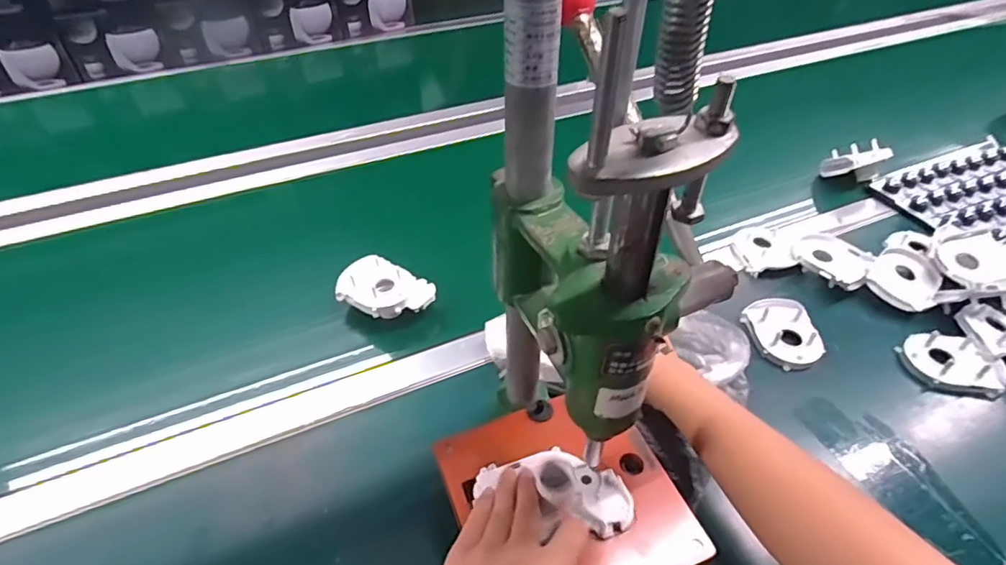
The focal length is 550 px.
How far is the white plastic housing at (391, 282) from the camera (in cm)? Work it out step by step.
Opposite edges: (343, 269), (425, 308)
Physical span ≈ 10.1 cm
Span in the image = √((425 - 343)² + (308 - 269)²) = 91 px
Depth = focal length × physical span / span in the image = 550 × 10.1 / 91 = 61.0 cm
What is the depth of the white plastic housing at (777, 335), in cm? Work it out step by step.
Opposite edges: (761, 299), (805, 368)
Physical span ≈ 8.7 cm
Span in the image = √((805 - 761)² + (368 - 299)²) = 82 px
Depth = focal length × physical span / span in the image = 550 × 8.7 / 82 = 58.4 cm
